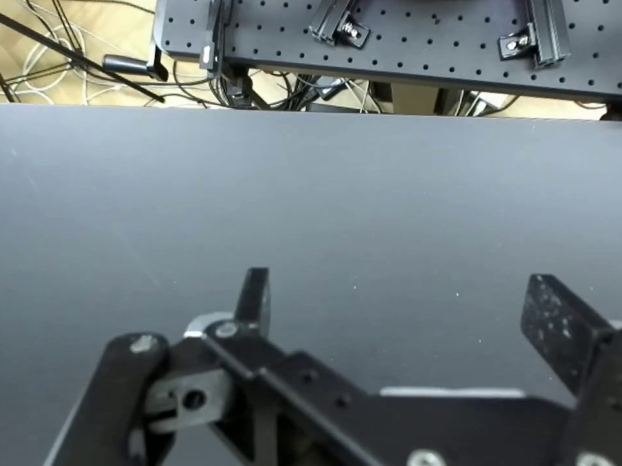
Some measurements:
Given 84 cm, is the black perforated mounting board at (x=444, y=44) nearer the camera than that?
Yes

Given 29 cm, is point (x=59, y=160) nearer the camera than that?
No

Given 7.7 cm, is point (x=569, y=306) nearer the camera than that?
No

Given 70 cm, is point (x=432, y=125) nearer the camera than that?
Yes

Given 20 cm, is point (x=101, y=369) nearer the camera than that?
Yes

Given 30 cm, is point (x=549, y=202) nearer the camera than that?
No

